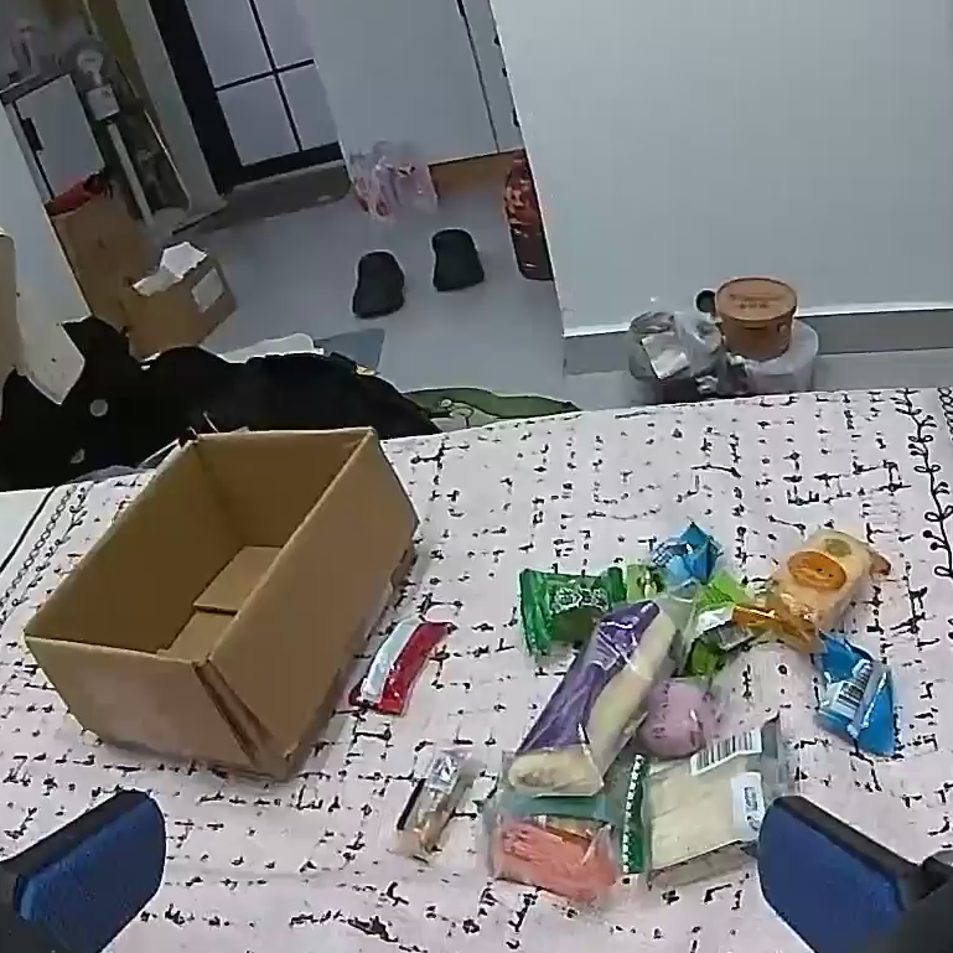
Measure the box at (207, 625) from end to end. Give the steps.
True size: about 23.8 cm
Edge pixels: (128, 744), (337, 431)
Size in the image = sqrt((337 - 128)^2 + (744 - 431)^2) = 376 px
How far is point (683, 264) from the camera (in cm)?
152.3
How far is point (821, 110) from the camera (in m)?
1.274
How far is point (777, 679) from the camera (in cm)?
44.1
